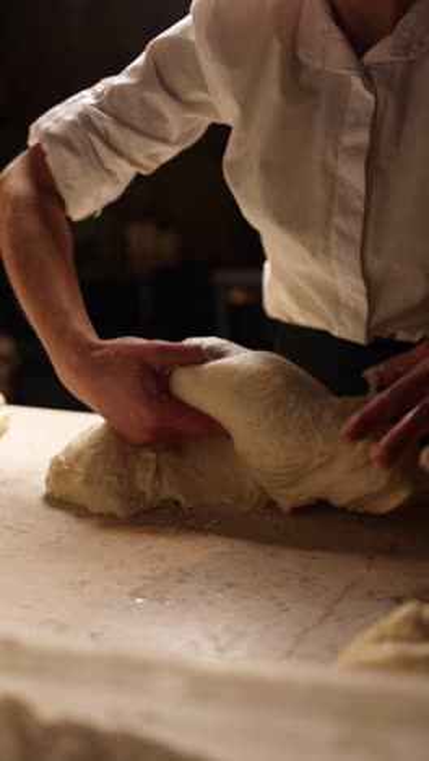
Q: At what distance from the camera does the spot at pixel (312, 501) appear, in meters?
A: 1.38 meters.
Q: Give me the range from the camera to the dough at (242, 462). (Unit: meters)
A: 1.41 meters.
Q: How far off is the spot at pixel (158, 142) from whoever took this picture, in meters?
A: 1.63 meters.
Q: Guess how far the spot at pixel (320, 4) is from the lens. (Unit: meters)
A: 1.46 meters.
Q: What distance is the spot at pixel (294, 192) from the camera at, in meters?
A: 1.50 meters.
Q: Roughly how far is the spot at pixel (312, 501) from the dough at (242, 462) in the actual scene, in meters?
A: 0.09 meters.
